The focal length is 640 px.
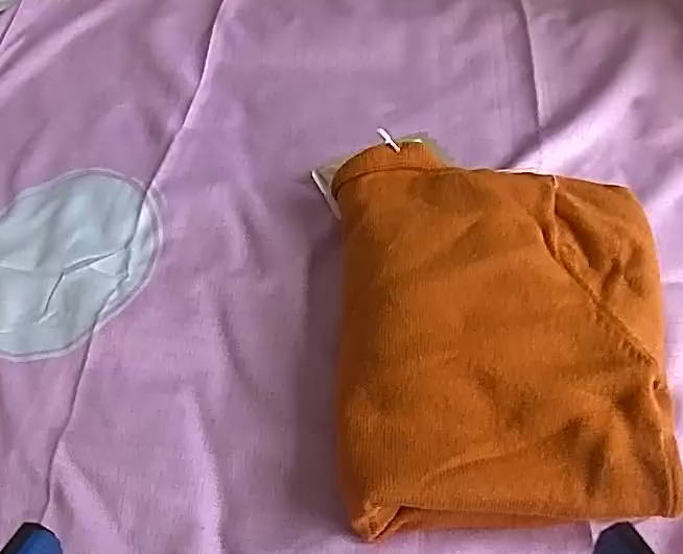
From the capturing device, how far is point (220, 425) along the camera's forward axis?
0.312m

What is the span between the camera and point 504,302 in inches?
11.43

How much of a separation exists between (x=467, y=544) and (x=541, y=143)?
10.72 inches

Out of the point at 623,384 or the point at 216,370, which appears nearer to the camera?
the point at 623,384

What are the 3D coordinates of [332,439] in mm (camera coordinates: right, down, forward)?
(-4, 78, 302)

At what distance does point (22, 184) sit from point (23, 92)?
133 mm

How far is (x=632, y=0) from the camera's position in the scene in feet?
1.683

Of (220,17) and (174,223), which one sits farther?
(220,17)

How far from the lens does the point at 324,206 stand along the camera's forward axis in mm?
402

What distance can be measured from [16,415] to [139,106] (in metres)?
0.271

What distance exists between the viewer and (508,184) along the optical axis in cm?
34.1

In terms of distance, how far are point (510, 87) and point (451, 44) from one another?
0.202ft

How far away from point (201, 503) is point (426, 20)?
1.343 ft

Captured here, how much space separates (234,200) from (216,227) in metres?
0.026

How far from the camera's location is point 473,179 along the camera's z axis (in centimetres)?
33.9

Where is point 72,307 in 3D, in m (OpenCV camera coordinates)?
(-0.161, 0.015, 0.362)

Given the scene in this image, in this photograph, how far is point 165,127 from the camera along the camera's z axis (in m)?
0.466

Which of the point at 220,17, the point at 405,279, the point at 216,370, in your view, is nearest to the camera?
the point at 405,279

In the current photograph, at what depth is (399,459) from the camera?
0.837ft

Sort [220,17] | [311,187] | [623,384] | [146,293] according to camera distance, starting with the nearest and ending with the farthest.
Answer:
[623,384], [146,293], [311,187], [220,17]

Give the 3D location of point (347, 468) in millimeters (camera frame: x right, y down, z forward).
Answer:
(3, 81, 264)

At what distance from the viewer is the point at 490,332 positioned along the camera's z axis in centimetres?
28.1
